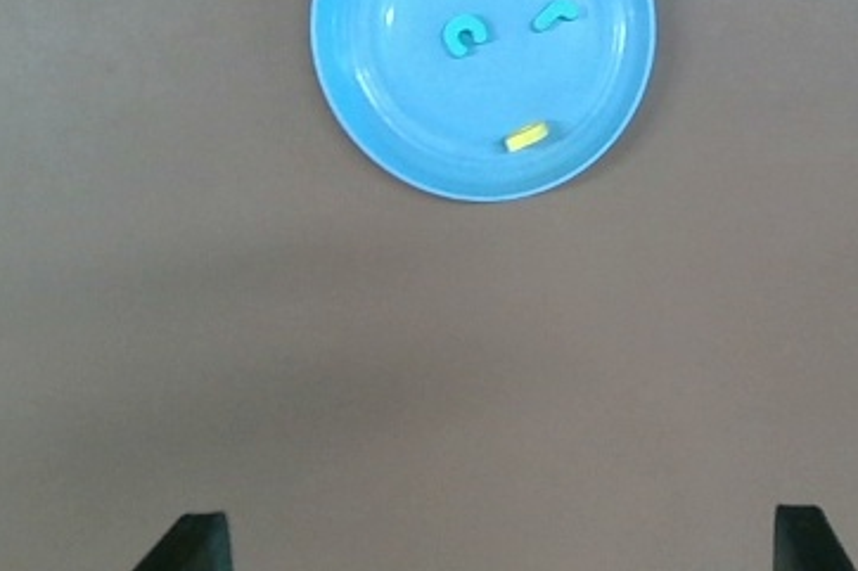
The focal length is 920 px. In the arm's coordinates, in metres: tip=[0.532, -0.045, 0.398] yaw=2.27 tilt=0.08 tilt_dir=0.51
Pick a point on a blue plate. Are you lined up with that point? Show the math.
Blue plate: pixel (382, 69)
Going straight down, the gripper lands at: (559, 180)
Error right in the picture ≈ -0.104 m
Error up in the picture ≈ 0.066 m
Picture right, in the arm's axes = (cos(yaw), sin(yaw)) = (cos(2.27), sin(2.27)) = (-0.644, 0.765)
Picture up, in the arm's axes = (-sin(yaw), cos(yaw)) = (-0.765, -0.644)
Move = error right * picture right + error up * picture up = -0.104 * (-0.644, 0.765) + 0.066 * (-0.765, -0.644) = (0.016, -0.122) m
Target = tip + move = (0.532, -0.045) + (0.016, -0.122) = (0.548, -0.167) m
Length of the move = sqrt(0.016^2 + (-0.122)^2) = 0.123 m
Lined up (within 0.02 m)? 0.123 >= 0.02, so no
